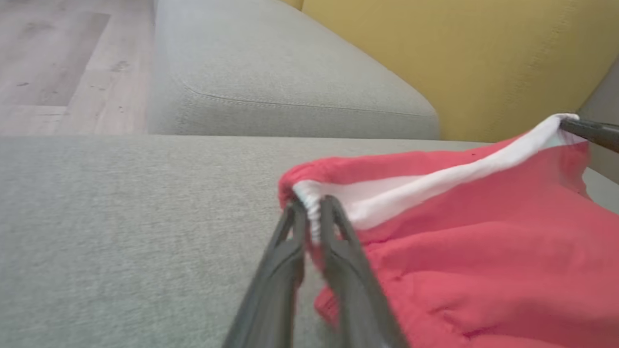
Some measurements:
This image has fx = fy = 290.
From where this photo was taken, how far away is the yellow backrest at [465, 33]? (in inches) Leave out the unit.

25.2

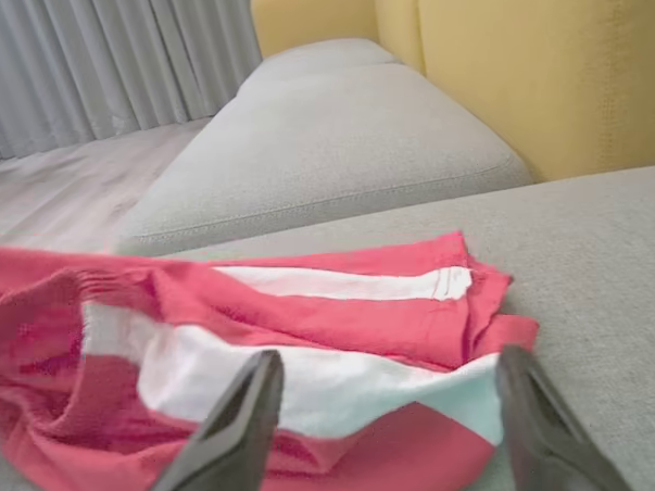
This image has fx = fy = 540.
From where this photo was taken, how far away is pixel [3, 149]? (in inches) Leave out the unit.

151.6

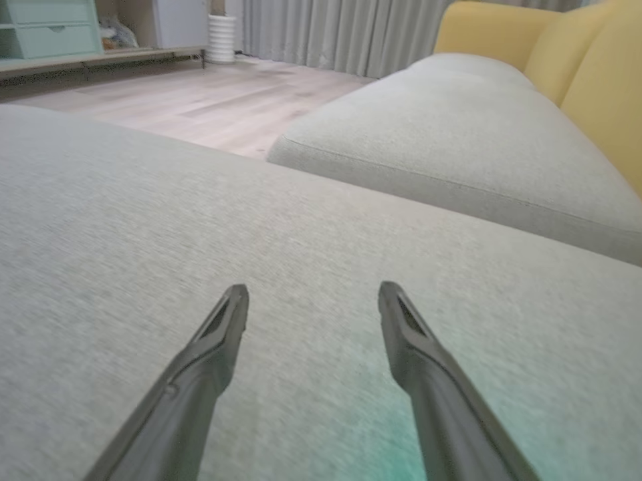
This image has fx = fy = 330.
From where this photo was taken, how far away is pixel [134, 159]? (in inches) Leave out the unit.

10.3

